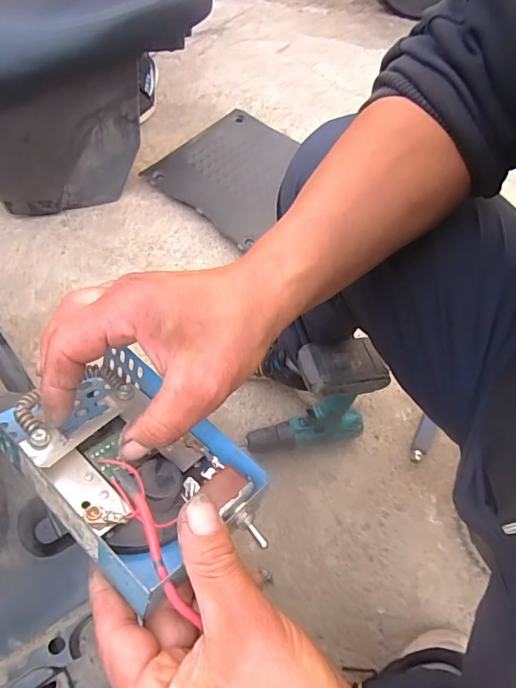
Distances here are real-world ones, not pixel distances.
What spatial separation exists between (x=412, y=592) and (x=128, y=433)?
556mm

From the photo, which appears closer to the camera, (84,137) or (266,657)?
(266,657)

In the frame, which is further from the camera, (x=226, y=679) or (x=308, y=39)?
(x=308, y=39)

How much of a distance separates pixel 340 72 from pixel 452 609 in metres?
1.178

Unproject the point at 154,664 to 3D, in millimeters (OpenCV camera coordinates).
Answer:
(-45, 139, 191)

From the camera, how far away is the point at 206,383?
0.229 m

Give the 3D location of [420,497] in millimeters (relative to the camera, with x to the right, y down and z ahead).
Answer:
(245, 231, 690)

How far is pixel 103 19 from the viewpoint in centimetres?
68.3

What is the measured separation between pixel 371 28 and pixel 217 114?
55.8cm

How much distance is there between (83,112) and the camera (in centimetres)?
80.1

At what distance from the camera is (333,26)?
4.280ft

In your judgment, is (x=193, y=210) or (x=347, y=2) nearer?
(x=193, y=210)

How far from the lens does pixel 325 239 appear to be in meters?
0.264

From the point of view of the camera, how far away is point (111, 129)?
0.846m

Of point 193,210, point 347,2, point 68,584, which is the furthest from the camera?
point 347,2

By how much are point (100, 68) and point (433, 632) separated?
96.4 centimetres

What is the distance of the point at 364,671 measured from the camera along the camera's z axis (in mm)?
559

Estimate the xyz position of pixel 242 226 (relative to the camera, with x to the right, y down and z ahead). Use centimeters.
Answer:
(-3.2, -23.5, 92.4)

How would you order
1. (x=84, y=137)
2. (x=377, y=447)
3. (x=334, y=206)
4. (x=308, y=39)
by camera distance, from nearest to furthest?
(x=334, y=206) → (x=377, y=447) → (x=84, y=137) → (x=308, y=39)

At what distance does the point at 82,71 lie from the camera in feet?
2.429

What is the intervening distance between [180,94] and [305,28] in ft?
1.388

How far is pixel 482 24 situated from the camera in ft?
0.887

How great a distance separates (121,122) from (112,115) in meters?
0.020
